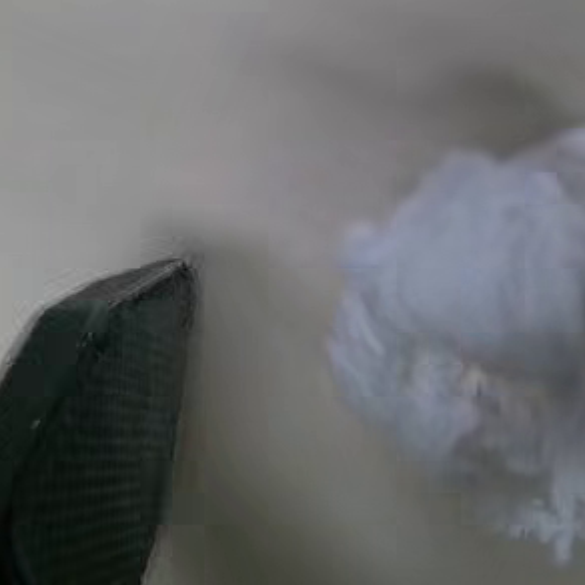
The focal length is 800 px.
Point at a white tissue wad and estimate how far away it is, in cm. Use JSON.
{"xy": [505, 305], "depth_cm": 9.0}
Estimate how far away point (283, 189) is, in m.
0.105
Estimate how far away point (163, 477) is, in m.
0.081
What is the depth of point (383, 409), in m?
0.094
